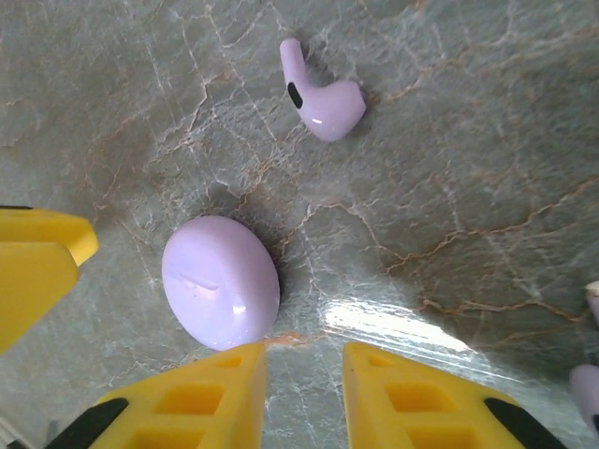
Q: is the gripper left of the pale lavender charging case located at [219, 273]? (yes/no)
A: No
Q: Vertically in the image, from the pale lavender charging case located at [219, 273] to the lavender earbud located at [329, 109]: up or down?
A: up
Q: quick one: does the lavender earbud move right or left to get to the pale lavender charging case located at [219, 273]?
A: left
